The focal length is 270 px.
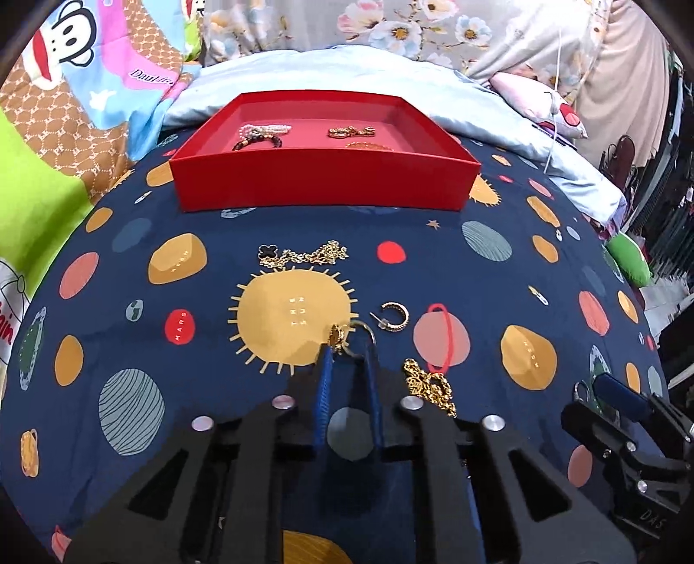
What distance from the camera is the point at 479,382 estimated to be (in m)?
0.125

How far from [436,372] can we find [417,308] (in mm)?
40

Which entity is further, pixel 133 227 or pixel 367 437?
pixel 133 227

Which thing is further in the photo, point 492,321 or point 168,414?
point 492,321

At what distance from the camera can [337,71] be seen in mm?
541

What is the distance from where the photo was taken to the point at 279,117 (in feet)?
1.072

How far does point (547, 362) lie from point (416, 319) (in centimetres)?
9.9

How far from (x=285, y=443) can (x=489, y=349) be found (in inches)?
4.96

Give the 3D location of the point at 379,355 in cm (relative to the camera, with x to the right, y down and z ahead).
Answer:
(1.6, 3.8, 13.1)

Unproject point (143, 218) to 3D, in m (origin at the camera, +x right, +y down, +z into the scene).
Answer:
(-0.178, -0.055, 0.178)

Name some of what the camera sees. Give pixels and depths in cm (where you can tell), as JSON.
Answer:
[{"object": "black clover", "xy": [299, 255], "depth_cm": 16.7}, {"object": "gold hoop earring", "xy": [405, 318]}, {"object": "light blue blanket", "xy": [304, 70]}, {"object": "red tray", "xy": [321, 185], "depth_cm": 18.4}, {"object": "pearl bracelet", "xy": [277, 129]}]

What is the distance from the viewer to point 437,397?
117 millimetres

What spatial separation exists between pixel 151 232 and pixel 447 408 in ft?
0.776

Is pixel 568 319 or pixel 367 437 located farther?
pixel 568 319

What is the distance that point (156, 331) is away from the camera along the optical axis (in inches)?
4.74

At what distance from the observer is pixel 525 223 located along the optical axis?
0.230 meters

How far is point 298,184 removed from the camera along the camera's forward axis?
0.182 m

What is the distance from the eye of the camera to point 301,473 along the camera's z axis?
91mm
